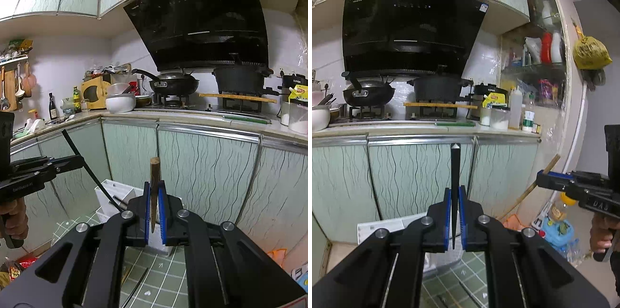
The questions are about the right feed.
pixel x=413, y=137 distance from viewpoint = 53.0 centimeters
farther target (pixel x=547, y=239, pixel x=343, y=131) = Pixel x=547, y=239
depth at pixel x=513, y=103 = 75.3 centimeters
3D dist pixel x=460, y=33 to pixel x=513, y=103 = 57.3 centimeters
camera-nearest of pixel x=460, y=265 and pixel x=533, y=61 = Pixel x=460, y=265
